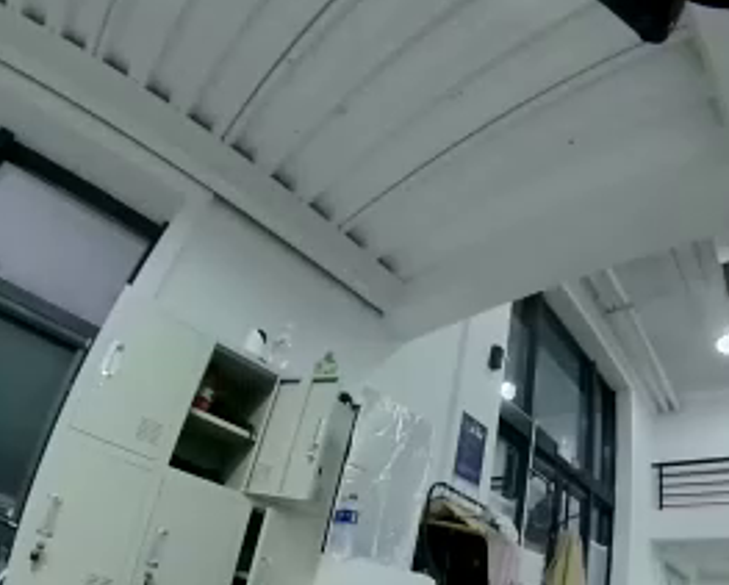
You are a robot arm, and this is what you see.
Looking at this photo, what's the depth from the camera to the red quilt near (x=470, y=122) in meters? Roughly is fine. No red quilt in view.
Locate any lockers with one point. (x=162, y=555)
